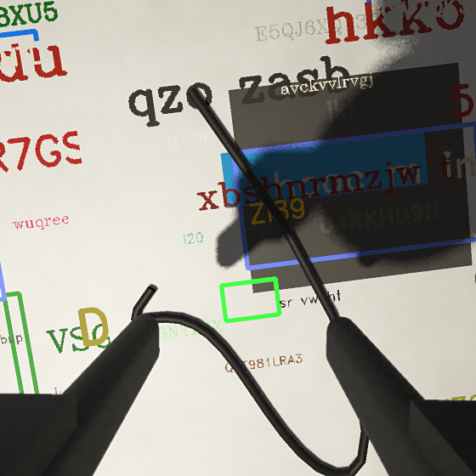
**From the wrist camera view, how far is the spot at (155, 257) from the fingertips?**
10.0 centimeters.

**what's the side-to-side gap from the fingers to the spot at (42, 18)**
Left by 11.5 centimeters.

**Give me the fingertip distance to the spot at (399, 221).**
13.7 centimeters.

